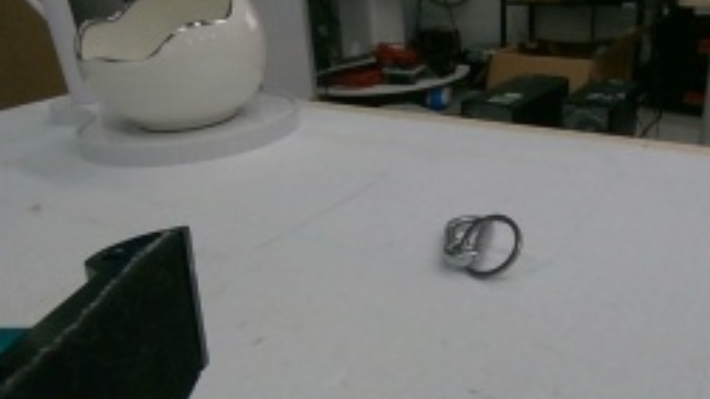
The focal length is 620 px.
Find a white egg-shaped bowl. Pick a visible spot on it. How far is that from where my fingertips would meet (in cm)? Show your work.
Where the fingertips would meet: at (474, 261), depth ≈ 11.2 cm
White egg-shaped bowl: at (171, 58), depth ≈ 40.6 cm
Ahead = object depth - fingertip depth = 40.6 - 11.2 = 29.4 cm
Right of the fingertips ≈ -17.8 cm
Down from the fingertips ≈ -11.8 cm
Distance = √(ahead² + right² + down²) = √(29.4² + (-17.8)² + (-11.8)²) = 36.3 cm
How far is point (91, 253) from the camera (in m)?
0.304
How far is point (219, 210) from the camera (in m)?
0.342
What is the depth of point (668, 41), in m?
2.709
